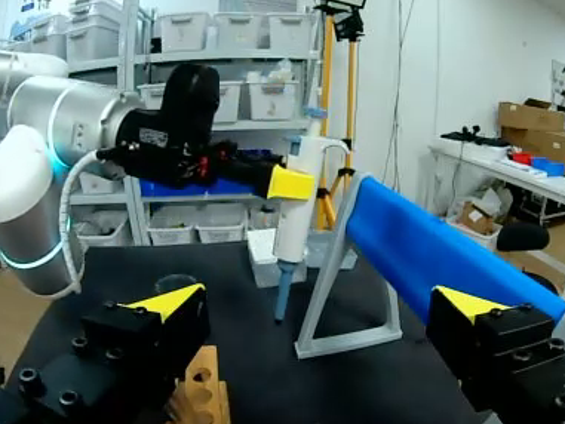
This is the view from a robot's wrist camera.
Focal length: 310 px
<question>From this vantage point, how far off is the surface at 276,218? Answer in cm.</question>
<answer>212.6 centimeters</answer>
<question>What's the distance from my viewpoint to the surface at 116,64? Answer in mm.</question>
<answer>1495 millimeters</answer>
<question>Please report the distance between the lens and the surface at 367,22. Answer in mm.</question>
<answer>2113 millimeters</answer>
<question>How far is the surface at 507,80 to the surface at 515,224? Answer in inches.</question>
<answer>94.4 inches</answer>
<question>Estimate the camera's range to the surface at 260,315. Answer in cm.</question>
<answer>52.0 centimeters</answer>
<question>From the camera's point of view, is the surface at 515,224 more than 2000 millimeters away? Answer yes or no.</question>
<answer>No</answer>
